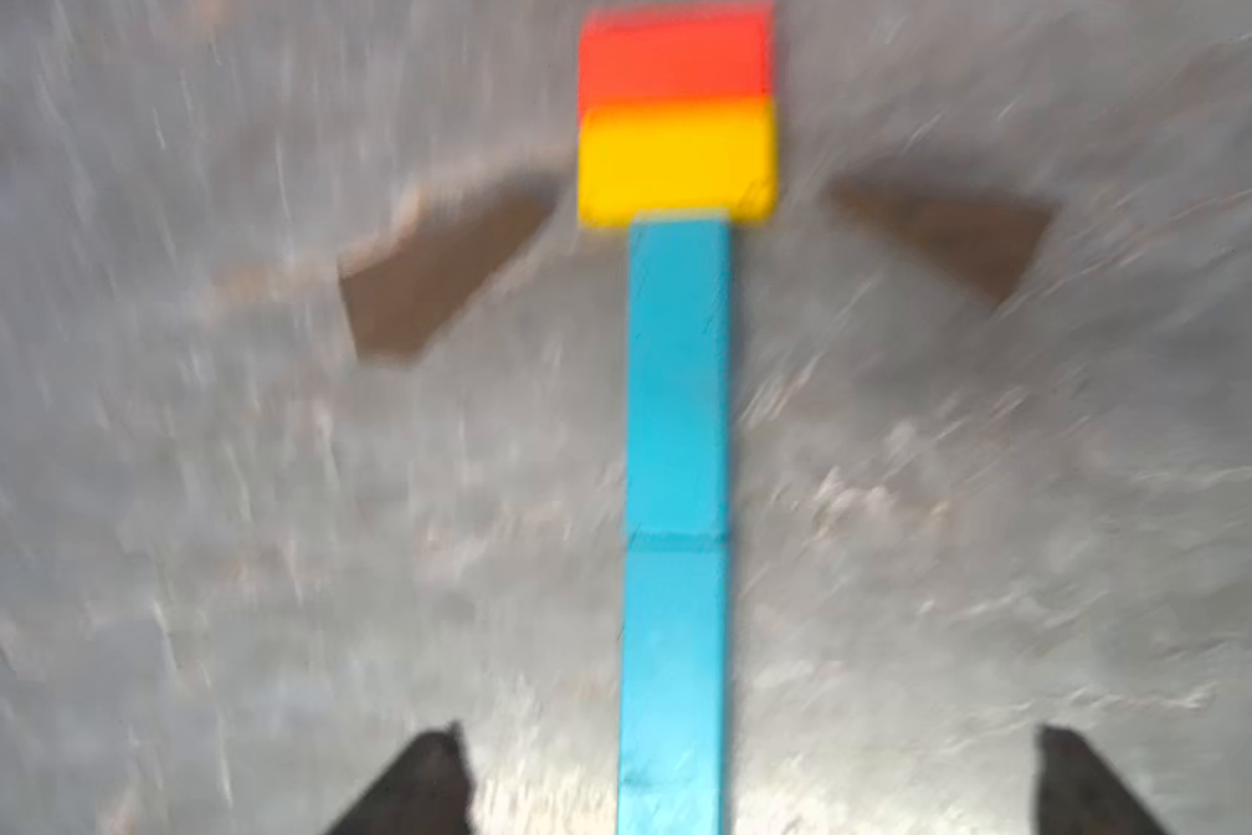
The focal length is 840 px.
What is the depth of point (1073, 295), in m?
0.248
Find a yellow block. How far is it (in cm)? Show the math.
Position in the image: (670, 158)
Edge pixels: (579, 166), (775, 158)
Size in the image = sqrt((775 - 579)**2 + (166 - 158)**2) = 196 px
Actual size ~ 6.1 cm
Depth = focal length * actual size / size in the image = 840 * 6.1 / 196 = 26.1 cm
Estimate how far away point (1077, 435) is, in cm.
24.2
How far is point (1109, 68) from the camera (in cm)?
25.6
